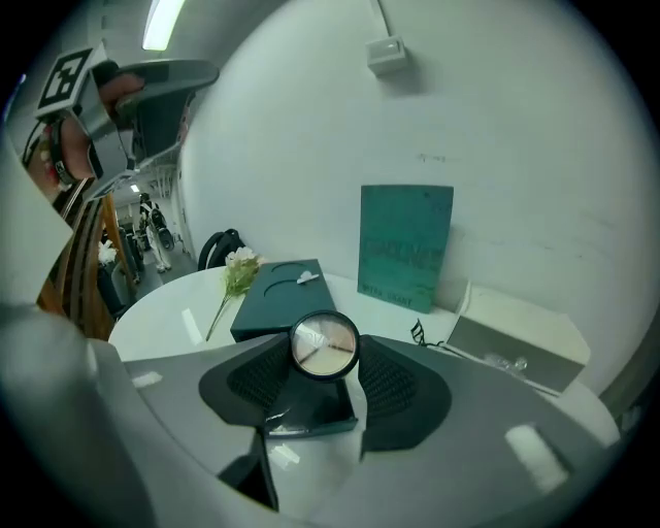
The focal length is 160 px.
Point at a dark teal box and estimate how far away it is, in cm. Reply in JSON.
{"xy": [275, 301], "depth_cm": 23.9}
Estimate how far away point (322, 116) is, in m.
0.334
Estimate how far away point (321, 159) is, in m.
0.381
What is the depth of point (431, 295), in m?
0.267
